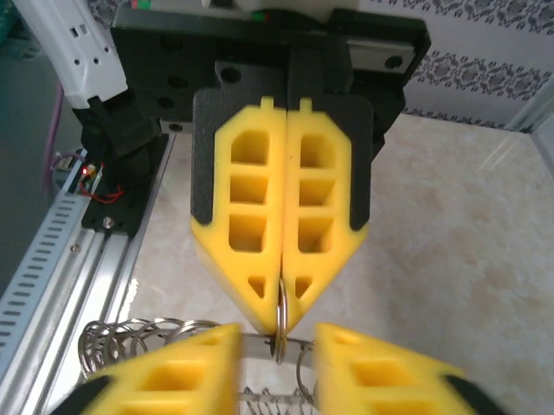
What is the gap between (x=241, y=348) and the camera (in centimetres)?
9.1

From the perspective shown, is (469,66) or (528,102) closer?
(469,66)

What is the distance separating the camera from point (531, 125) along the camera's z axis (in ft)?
2.46

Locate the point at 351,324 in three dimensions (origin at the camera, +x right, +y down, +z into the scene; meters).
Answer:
(0.093, 0.141, 0.423)

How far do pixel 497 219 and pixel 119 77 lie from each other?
595 millimetres

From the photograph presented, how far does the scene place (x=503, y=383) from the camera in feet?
1.34

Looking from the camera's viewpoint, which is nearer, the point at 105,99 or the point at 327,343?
the point at 327,343

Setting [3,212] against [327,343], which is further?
[3,212]

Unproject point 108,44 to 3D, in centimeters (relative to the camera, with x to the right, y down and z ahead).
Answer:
(-18.1, -17.9, 36.2)

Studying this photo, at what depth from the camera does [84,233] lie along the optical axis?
43.6 centimetres

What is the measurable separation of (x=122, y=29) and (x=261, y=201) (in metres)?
0.06

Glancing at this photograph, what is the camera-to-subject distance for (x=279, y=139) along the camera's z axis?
0.316ft

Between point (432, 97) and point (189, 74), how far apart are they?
2.467ft

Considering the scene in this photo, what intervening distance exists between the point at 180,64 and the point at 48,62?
0.67 m

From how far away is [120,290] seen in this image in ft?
1.33

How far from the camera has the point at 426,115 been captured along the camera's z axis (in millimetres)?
775

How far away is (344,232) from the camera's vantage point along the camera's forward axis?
9.7 cm
